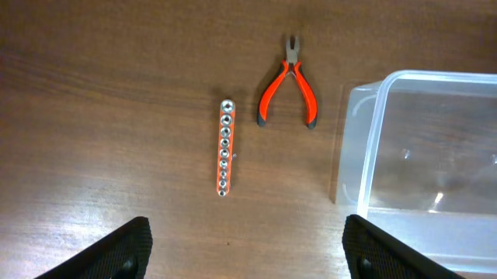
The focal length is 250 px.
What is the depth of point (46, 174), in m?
0.33
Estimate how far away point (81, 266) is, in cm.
5.9
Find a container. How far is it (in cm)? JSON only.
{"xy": [416, 184], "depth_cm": 33.5}
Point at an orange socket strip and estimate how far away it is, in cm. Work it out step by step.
Location: (227, 113)
Opposite edges: (222, 196), (228, 99)
Apparent size = √((228 − 222)² + (196 − 99)²) = 97 px
Physical size ≈ 12.2 cm
Depth = focal length × physical size / apparent size = 250 × 12.2 / 97 = 31.4 cm
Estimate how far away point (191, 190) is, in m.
0.33
